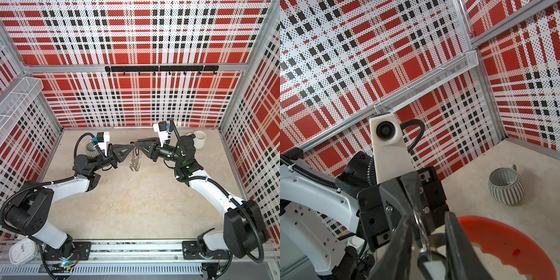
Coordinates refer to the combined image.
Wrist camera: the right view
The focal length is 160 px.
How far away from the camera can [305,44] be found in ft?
1.906

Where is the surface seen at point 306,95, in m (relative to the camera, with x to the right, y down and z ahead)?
(-0.433, -0.158, 0.619)

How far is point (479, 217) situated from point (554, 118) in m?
0.613

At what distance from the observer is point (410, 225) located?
8.5cm

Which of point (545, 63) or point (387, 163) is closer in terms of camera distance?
point (387, 163)

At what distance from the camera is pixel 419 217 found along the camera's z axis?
0.117 meters

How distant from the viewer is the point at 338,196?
0.978ft

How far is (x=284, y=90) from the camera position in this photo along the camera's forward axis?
1.976 ft

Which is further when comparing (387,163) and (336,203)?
(336,203)

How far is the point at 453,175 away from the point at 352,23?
28.13 inches

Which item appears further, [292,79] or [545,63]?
[292,79]

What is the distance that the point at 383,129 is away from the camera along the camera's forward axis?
182 millimetres

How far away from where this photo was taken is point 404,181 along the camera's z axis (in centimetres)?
16.9

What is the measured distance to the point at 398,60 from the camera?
655 millimetres

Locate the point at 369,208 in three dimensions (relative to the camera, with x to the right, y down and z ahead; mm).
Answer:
(-55, 71, 178)

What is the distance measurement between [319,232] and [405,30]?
2.272ft

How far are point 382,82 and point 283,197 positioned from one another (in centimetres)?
49.1

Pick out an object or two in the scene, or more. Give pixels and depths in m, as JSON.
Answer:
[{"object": "striped grey cup", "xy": [507, 186], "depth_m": 0.436}]
